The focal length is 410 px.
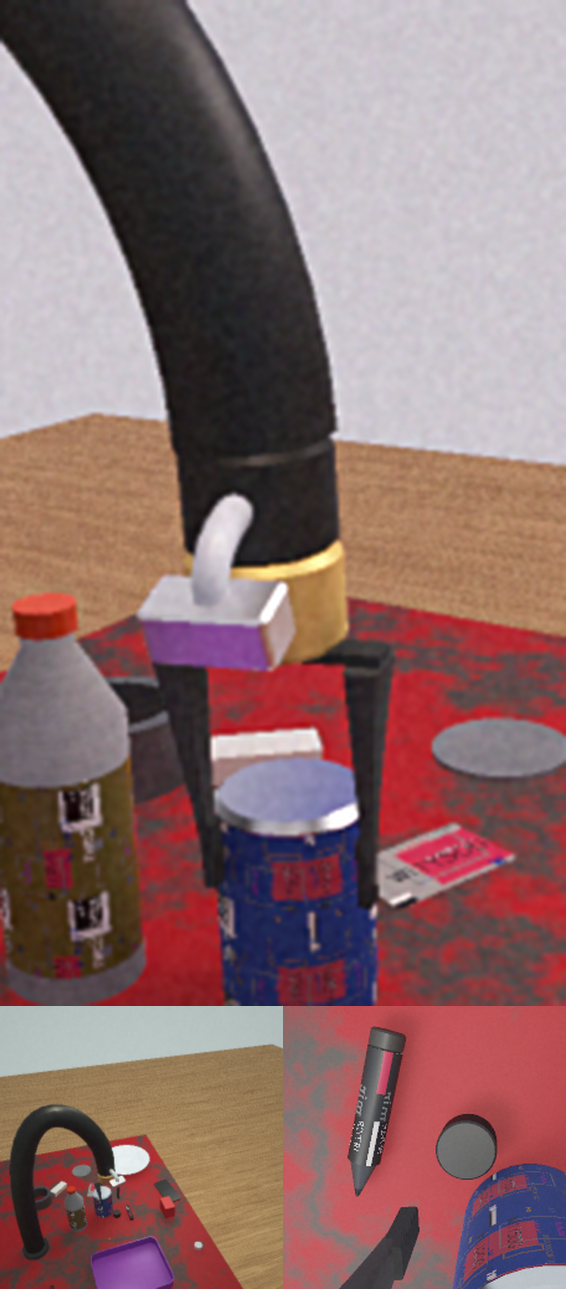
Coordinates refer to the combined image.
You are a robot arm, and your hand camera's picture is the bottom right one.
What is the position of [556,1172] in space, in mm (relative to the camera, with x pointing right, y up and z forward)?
(68, -13, 207)

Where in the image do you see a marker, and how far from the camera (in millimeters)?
[375, 1103], 209 millimeters

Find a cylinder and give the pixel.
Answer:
(467, 1146)

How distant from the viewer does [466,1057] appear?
0.212 m

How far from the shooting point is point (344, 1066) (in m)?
0.224

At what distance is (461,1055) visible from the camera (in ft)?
0.695

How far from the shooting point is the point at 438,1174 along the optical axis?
0.759ft

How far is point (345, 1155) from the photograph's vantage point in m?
0.237

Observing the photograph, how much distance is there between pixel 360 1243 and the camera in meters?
0.251

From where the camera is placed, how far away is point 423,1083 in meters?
0.219

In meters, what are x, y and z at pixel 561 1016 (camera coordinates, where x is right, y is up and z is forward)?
(0.067, 0.065, 0.199)

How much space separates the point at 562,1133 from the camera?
0.213 meters

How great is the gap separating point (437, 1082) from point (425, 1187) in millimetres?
60
